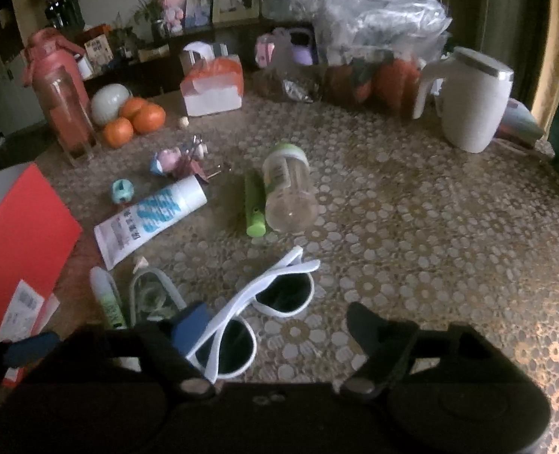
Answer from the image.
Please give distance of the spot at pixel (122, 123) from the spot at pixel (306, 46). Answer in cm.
~129.2 centimetres
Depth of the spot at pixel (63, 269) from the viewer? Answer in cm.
~23.8 centimetres
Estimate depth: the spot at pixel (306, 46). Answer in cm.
~129.3 centimetres
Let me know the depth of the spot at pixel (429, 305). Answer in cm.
~18.9 centimetres
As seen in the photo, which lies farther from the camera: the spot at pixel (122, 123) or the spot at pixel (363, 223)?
The spot at pixel (122, 123)
